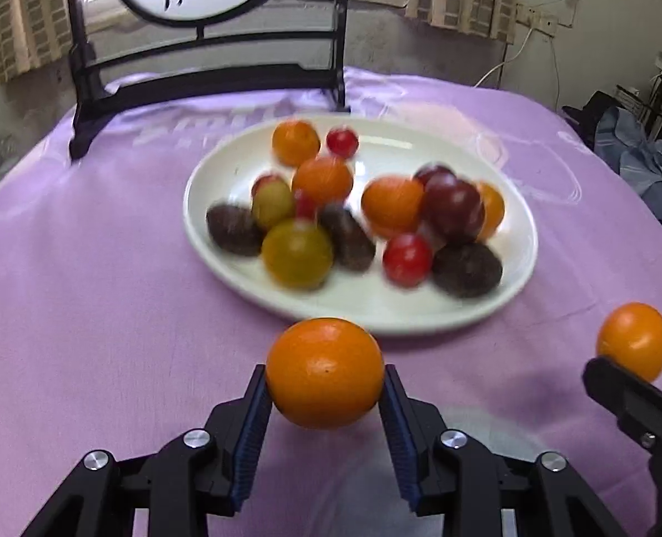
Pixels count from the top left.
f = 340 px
Input: Could you figure out which of the spot at (119, 94) and the orange at (325, 373) is farther away?
Output: spot at (119, 94)
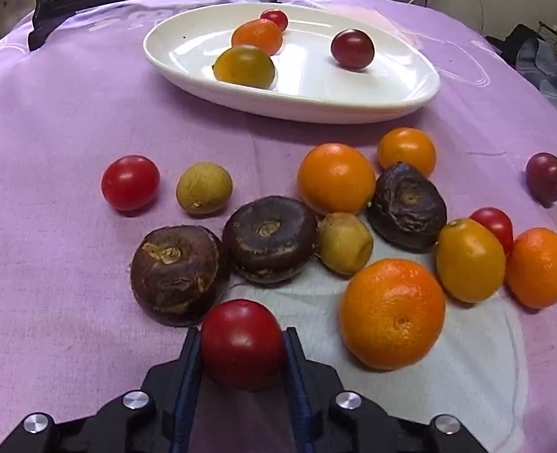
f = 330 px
Input: Could you figure out which of the spot at (122, 140) and the brown fruit at (177, 273) is farther away?
Output: spot at (122, 140)
